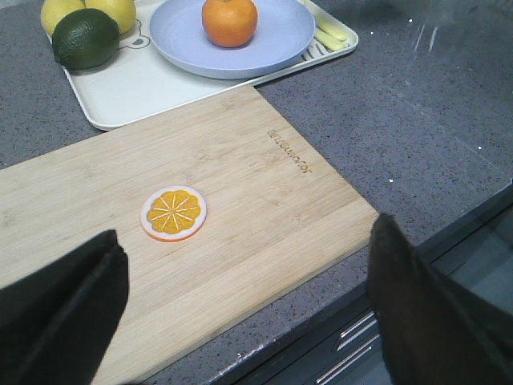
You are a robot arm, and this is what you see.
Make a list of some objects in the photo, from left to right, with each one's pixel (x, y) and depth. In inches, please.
- green avocado: [86, 38]; 18.4 in
- white tray: [139, 83]; 19.3 in
- orange slice: [175, 212]; 13.6 in
- orange fruit: [228, 23]; 19.6 in
- wooden cutting board: [280, 216]; 13.8 in
- blue plate: [285, 29]; 22.9 in

